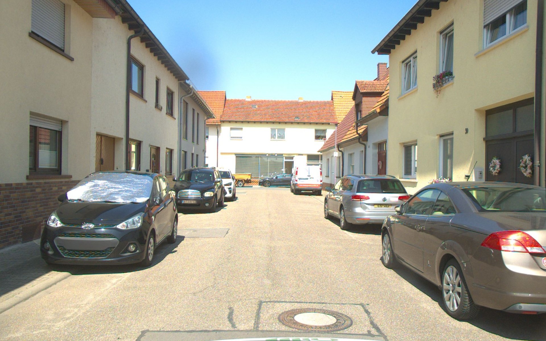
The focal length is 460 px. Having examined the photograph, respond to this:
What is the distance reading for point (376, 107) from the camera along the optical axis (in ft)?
70.6

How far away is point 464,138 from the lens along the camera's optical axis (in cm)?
1154

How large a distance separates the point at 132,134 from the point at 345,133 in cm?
1689

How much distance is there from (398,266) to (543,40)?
4.65 m

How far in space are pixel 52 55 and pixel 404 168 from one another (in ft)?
39.6

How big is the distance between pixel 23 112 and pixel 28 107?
7.9 inches

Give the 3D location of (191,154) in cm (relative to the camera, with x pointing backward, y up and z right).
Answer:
(-2999, 84, -562)

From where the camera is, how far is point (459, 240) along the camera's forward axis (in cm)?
505

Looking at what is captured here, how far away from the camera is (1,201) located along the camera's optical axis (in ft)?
27.2

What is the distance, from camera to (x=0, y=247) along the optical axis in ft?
27.1

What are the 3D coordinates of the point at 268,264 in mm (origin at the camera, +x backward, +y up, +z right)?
(-7507, -1516, -143)

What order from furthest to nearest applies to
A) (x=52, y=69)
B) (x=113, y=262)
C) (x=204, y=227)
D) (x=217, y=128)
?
(x=217, y=128) > (x=204, y=227) > (x=52, y=69) > (x=113, y=262)

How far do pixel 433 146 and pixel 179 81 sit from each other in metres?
15.6

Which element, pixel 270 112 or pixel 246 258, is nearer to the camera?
pixel 246 258

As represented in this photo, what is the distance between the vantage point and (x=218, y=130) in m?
48.8

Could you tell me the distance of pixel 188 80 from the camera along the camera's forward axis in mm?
25128

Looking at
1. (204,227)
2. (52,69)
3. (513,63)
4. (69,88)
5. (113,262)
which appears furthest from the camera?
(204,227)

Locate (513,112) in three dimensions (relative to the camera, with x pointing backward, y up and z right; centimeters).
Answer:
(-979, 113, 504)

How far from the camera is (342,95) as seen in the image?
52945 millimetres

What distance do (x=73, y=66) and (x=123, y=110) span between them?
13.3ft

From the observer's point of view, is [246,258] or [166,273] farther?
[246,258]

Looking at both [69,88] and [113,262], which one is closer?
[113,262]

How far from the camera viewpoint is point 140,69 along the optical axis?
1825cm
